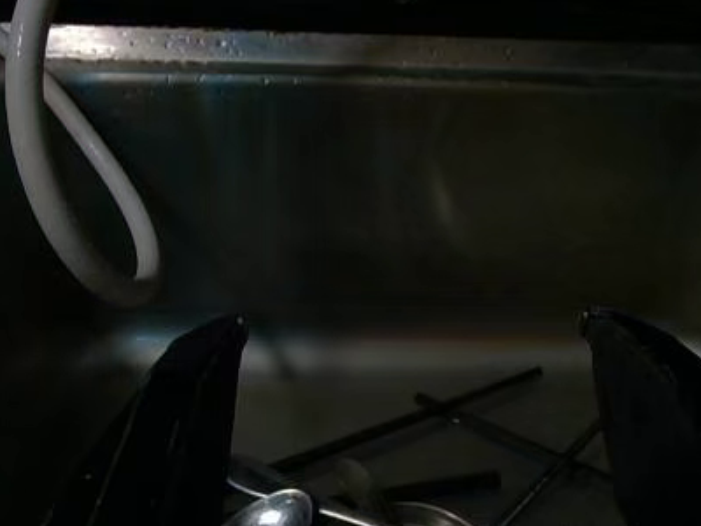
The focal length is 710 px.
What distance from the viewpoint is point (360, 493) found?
38.8cm

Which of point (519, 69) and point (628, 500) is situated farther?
point (519, 69)

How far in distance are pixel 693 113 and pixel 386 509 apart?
0.891 ft

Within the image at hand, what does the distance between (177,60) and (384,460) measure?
24.8cm

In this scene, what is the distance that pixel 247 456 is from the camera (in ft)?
1.327

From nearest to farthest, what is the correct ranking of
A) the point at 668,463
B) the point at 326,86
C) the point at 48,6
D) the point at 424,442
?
1. the point at 668,463
2. the point at 48,6
3. the point at 326,86
4. the point at 424,442

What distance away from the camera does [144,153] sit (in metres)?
0.378

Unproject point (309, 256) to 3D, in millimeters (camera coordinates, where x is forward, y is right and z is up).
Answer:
(424, -24, 4)

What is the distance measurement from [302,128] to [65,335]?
0.186m

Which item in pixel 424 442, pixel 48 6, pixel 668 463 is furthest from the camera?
pixel 424 442

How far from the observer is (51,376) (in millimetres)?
413

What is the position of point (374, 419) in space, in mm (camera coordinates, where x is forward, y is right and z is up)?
(430, 15, -94)

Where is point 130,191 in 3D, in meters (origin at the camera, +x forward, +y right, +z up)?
(0.338, -0.105, 0.034)

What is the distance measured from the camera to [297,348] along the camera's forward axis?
0.451 meters

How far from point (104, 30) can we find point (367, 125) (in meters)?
0.144

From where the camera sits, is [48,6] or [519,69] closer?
[48,6]

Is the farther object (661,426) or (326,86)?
(326,86)

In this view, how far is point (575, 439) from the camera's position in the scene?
1.406 ft

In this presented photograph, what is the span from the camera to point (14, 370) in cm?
40.1

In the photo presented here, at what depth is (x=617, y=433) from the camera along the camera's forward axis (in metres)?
0.097

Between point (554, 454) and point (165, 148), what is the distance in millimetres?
283

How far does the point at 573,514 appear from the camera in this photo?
1.284 ft

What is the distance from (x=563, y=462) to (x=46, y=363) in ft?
0.998
